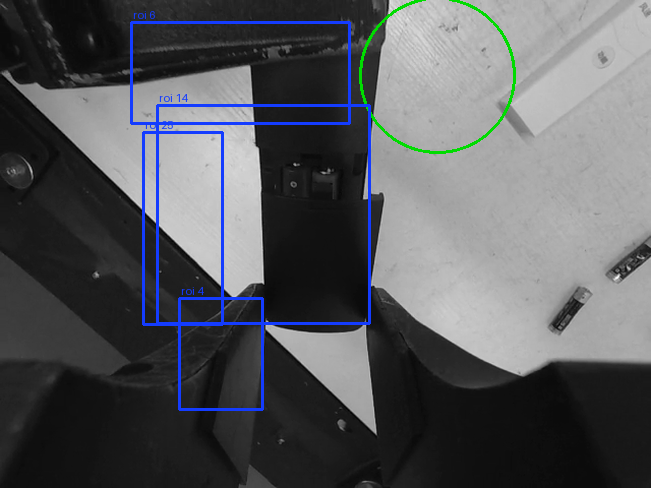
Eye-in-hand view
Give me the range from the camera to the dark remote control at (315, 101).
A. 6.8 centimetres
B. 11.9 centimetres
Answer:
B
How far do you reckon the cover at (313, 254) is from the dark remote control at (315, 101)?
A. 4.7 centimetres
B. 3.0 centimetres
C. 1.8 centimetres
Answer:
A
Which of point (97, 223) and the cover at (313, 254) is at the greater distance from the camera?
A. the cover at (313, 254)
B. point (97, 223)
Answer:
B
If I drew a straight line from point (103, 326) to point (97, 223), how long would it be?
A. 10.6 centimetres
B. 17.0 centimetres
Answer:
A
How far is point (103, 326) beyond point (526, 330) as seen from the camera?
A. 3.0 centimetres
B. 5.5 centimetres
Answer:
B
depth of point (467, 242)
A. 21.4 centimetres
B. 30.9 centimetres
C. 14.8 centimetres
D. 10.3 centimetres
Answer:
B
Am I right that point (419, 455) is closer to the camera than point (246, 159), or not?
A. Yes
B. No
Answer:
A
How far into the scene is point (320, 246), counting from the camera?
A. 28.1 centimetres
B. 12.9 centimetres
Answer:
B
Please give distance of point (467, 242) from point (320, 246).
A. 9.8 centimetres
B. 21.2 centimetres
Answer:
B
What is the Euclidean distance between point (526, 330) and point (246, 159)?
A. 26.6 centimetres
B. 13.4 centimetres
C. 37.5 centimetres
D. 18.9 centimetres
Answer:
A
